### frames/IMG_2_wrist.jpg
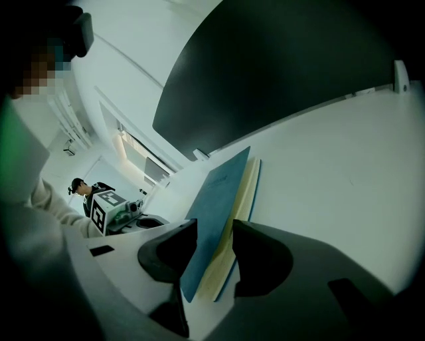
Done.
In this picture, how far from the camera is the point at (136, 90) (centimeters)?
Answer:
36.5 centimetres.
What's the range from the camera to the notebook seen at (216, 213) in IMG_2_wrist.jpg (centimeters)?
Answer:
12.8 centimetres.
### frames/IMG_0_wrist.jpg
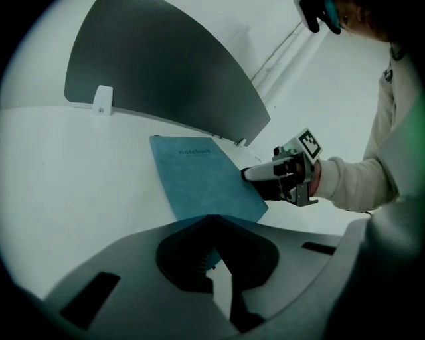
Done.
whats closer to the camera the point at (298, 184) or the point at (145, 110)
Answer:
The point at (298, 184).
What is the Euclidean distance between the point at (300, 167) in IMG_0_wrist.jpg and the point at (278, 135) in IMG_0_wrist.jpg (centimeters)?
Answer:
67.0 centimetres.
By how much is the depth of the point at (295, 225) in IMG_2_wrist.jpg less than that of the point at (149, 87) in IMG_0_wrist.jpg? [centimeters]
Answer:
8.8 centimetres.
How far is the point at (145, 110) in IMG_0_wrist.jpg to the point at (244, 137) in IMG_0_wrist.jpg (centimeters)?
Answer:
50.0 centimetres.
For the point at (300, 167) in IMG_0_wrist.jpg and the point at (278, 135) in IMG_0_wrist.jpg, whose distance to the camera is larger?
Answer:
The point at (278, 135) in IMG_0_wrist.jpg.
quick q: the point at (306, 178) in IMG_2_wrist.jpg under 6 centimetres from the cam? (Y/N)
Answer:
N.
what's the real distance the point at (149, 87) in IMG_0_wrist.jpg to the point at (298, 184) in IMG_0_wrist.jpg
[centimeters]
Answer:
37.6 centimetres.
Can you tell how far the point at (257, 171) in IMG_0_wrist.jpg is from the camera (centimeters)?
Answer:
17.0 centimetres.
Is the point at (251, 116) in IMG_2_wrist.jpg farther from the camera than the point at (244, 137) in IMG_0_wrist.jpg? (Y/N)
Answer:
N.
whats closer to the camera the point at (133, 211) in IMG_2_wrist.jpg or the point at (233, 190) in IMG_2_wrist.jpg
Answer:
The point at (233, 190) in IMG_2_wrist.jpg.
